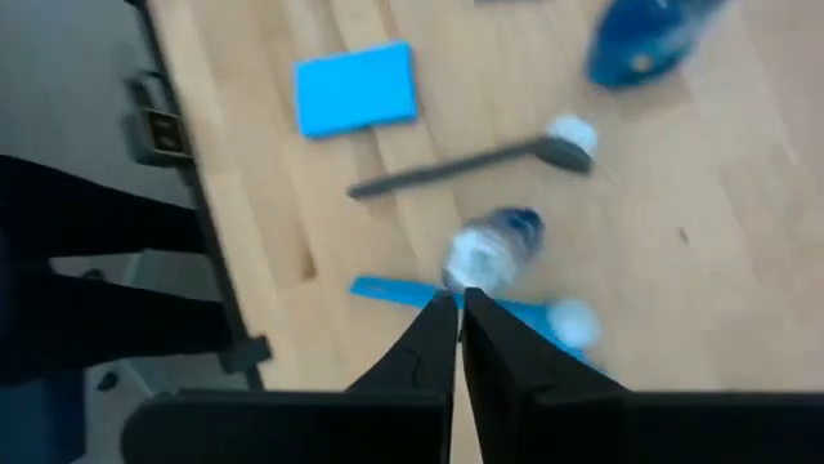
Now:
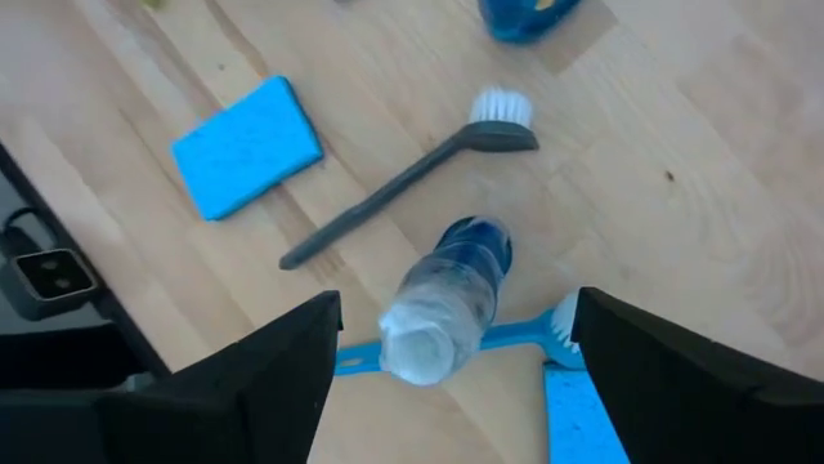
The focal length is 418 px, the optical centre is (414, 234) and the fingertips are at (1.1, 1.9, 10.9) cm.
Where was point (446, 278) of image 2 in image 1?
[501, 230]
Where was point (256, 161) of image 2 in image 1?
[362, 103]
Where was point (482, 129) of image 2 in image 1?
[553, 144]
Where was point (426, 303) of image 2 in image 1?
[490, 237]
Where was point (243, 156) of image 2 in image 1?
[353, 95]
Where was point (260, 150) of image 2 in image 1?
[367, 95]
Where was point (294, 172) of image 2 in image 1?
[388, 122]
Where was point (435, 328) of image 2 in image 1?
[493, 254]
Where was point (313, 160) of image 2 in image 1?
[407, 118]
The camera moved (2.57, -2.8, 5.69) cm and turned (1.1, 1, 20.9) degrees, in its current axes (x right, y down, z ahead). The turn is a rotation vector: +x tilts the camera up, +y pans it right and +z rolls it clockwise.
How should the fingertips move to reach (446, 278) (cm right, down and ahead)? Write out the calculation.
Same point in image 1: (501, 230)
Lens distortion: small
With the camera's turn undone = (501, 230) rotated by (-1.1, -1, -20.9) degrees = (488, 209)
Parallax in y = 209 - 278 = -69 px
Pixels from centre = 209 - 234 = -25 px
Depth = (focal length · move down - pixels from centre · move ahead) / parallax = (418 · (-2.8) - (-25) · 5.69) / (-69) = (-1170.4 - (-142.25)) / (-69) = -1028.15 / (-69) = 14.9 cm
Right of the camera = (x - centre x) · depth / focal length = (446 - 414) · 14.9 / 418 = 1.1 cm
Down from the camera = (y - centre y) · depth / focal length = (278 - 234) · 14.9 / 418 = 1.6 cm
From the fingertips = (right, down, depth) - fingertips = (1.1, 1.6, 14.9) - (1.1, 1.9, 10.9) = (0.0, -0.3, 4.0) cm
Between the fingers? no
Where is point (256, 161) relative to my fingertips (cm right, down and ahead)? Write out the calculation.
Same point in image 1: (362, 103)
Lens distortion: small
With the camera's turn undone = (362, 103) rotated by (-1.1, -1, -20.9) degrees = (313, 140)
Parallax in x = 313 - 256 = 57 px
Pixels from centre = 313 - 414 = -101 px
Depth = (focal length · move right - pixels from centre · move ahead) / parallax = (418 · 2.57 - (-101) · 5.69) / 57 = (1074.26 - (-574.69)) / 57 = 1648.95 / 57 = 28.9 cm
Right of the camera = (x - centre x) · depth / focal length = (256 - 414) · 28.9 / 418 = -10.9 cm
Down from the camera = (y - centre y) · depth / focal length = (161 - 234) · 28.9 / 418 = -5.0 cm
From the fingertips = (right, down, depth) - fingertips = (-10.9, -5.0, 28.9) - (1.1, 1.9, 10.9) = (-12.0, -6.9, 18.0) cm
Between the fingers? no
